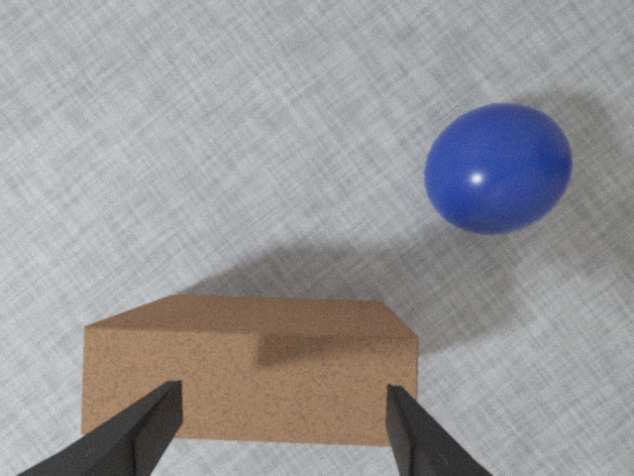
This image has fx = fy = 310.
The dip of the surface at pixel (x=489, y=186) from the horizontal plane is 37°.
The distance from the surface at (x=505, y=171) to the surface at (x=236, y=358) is 13.0 cm.
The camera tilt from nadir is 1°.
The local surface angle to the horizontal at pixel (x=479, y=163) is 36°.
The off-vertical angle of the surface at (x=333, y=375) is 90°.
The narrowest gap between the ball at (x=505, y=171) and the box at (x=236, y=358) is 5.4 cm.
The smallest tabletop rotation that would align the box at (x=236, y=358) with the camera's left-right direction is 2°.
